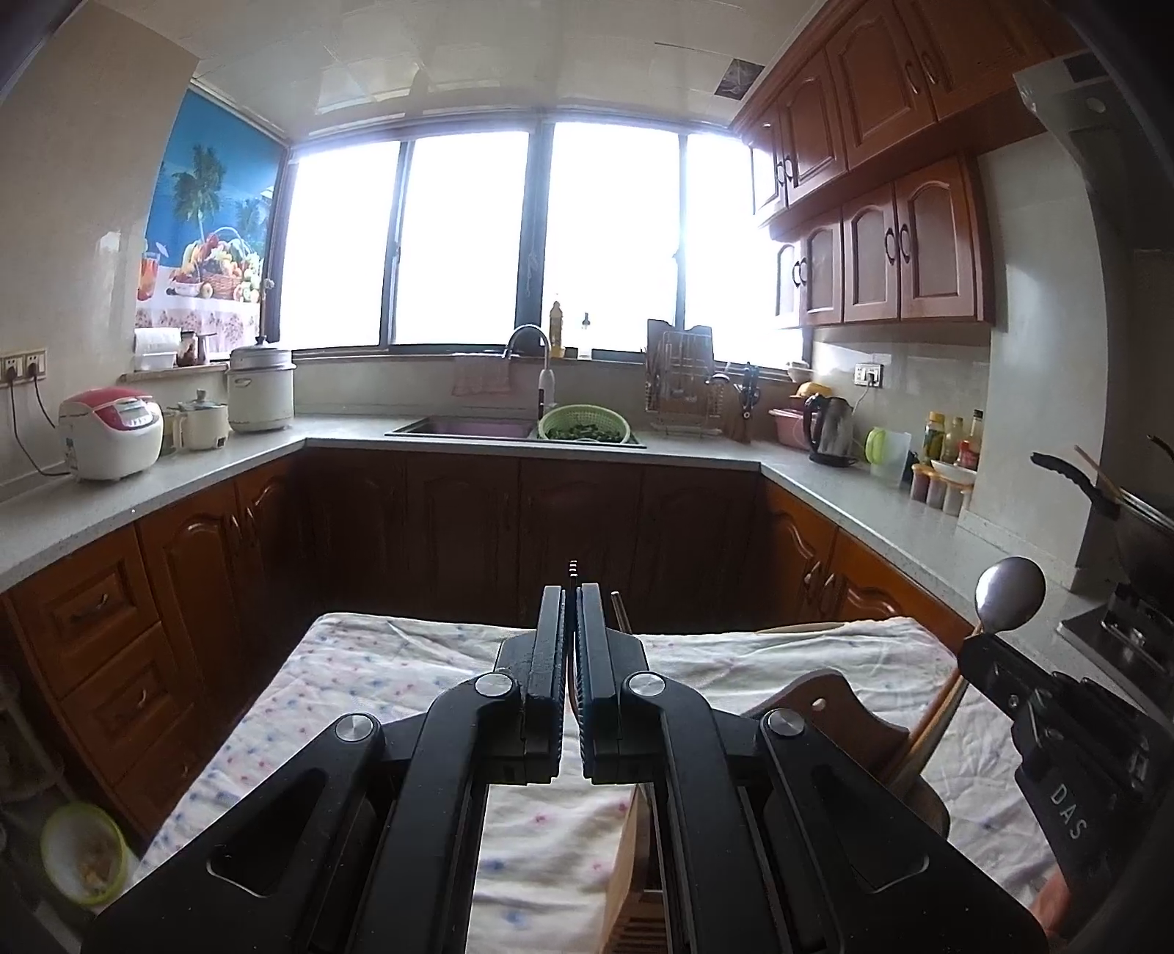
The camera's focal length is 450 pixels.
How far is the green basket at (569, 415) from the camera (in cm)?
154.9
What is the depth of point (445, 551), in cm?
136.6
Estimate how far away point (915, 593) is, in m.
0.565
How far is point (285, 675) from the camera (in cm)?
35.7
